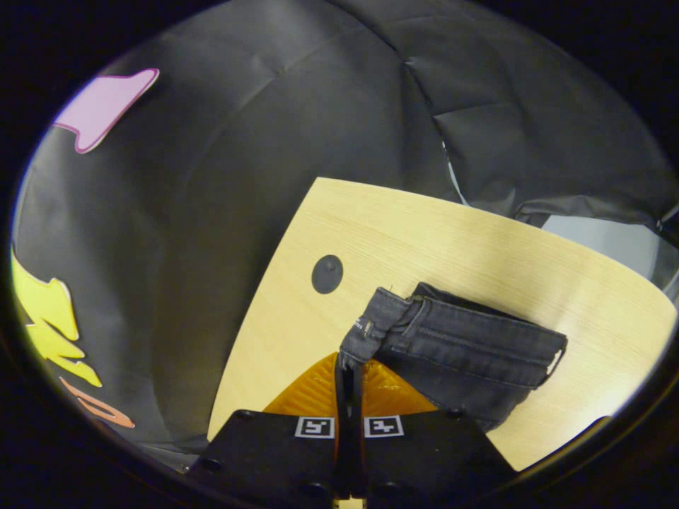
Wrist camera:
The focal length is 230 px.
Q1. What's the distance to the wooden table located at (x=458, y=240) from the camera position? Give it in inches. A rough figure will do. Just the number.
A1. 8

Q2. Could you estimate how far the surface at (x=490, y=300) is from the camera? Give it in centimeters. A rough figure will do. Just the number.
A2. 16

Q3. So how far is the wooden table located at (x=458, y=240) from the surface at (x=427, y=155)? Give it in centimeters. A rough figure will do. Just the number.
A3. 45

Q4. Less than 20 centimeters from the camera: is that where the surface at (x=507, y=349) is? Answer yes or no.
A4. Yes.

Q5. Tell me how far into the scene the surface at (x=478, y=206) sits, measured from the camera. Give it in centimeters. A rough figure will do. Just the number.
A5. 78

